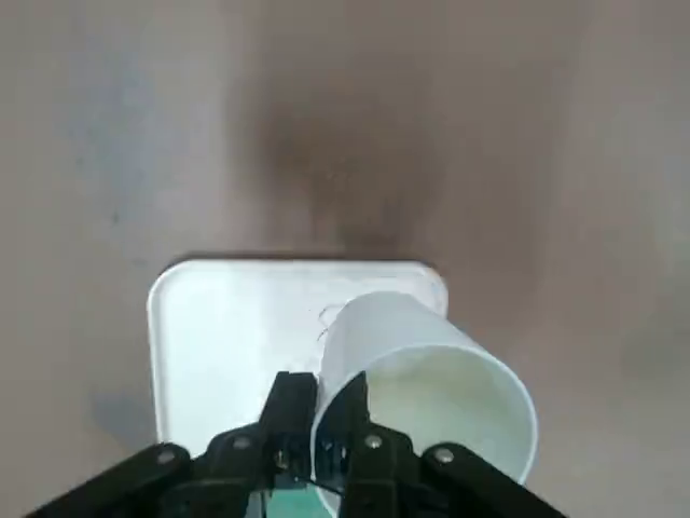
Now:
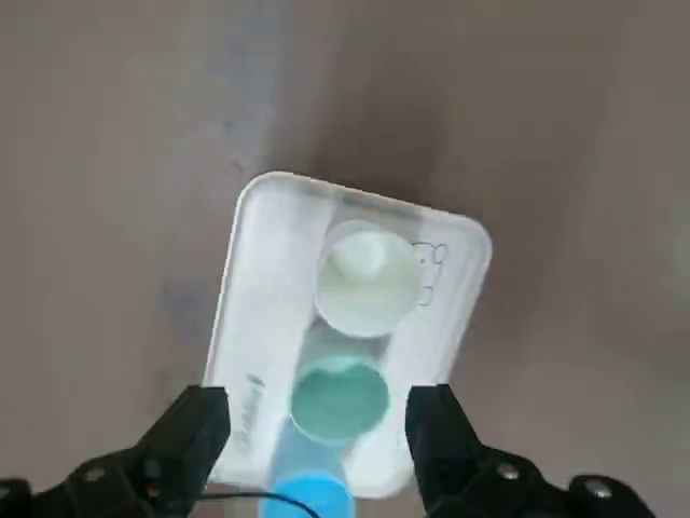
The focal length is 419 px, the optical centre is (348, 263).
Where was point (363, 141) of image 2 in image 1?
[276, 206]
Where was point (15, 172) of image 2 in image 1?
out of view
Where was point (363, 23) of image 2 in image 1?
[242, 76]
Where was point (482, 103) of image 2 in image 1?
[402, 135]
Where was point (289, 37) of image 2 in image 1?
[159, 111]
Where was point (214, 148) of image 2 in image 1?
[107, 251]
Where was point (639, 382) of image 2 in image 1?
[635, 381]
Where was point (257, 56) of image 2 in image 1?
[128, 141]
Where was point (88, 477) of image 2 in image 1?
on the gripper
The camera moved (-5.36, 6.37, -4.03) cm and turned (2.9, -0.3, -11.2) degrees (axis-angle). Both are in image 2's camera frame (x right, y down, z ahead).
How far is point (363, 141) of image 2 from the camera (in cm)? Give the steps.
In image 1: (276, 206)
Lens distortion: small
Without the rotation = (276, 206) rotated by (-2.9, 0.3, 11.2) degrees = (289, 215)
Disparity in x = 289 - 363 = -74 px
Pixels from centre = 289 - 348 = -59 px
Depth = (focal length * move right - pixels from centre * move ahead) / disparity = (419 * (-5.36) - (-59) * (-4.03)) / (-74) = (-2245.84 - 237.77) / (-74) = -2483.61 / (-74) = 33.6 cm
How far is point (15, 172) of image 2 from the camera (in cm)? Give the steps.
In image 1: out of view, so can't triangulate
Estimated depth ≈ 31.1 cm
